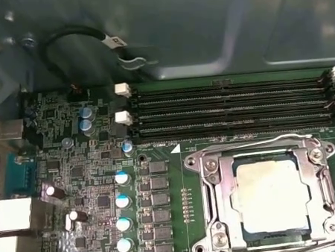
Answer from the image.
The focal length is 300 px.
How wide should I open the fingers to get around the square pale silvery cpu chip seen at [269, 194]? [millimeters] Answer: ~50 millimeters
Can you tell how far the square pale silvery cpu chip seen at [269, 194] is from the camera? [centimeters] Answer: ~18.5 centimeters
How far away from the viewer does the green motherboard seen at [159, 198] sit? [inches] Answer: ~7.3 inches
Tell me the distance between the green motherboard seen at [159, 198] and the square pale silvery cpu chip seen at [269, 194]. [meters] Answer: ~0.069 meters
